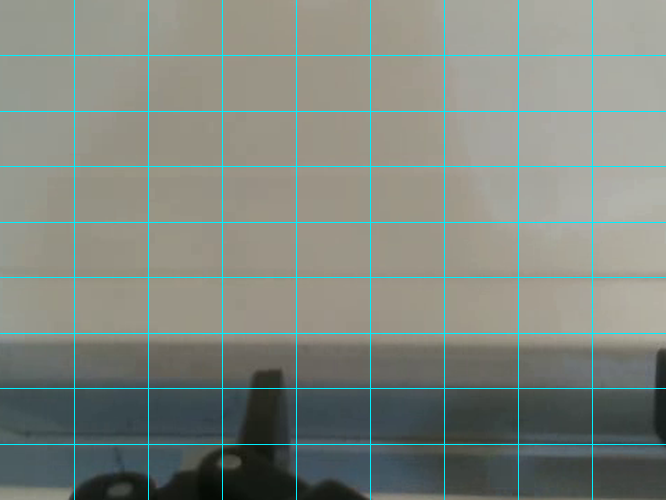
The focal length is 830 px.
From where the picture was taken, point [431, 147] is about 25.4 cm away.
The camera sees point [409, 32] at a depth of 26.7 cm.
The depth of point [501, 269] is 24.2 cm.
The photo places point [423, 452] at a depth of 49.2 cm.
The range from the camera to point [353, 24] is 26.8 cm.
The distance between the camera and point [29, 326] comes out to 24.1 cm.
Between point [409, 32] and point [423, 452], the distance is 29.5 cm.
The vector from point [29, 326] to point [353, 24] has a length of 13.6 cm.
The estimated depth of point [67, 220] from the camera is 25.0 cm.
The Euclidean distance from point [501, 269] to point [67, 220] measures 12.9 cm.
